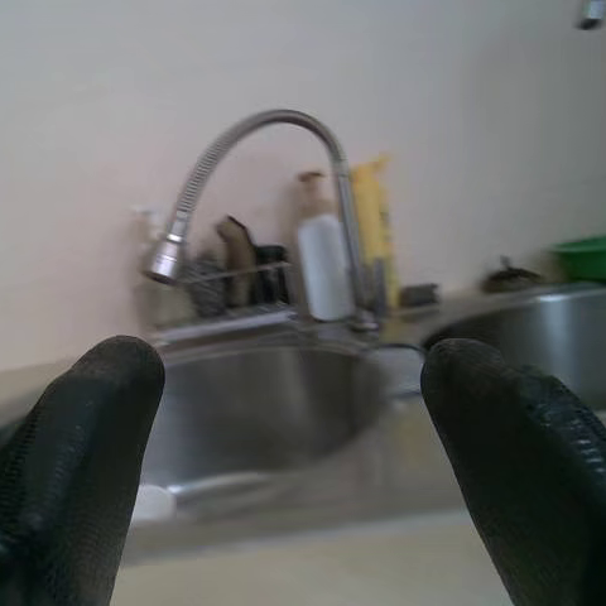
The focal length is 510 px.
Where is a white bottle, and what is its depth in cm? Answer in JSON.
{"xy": [321, 236], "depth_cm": 62.3}
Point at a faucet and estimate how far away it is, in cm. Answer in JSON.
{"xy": [163, 264], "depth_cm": 44.6}
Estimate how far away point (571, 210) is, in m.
0.741
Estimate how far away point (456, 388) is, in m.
0.091
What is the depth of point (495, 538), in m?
0.079
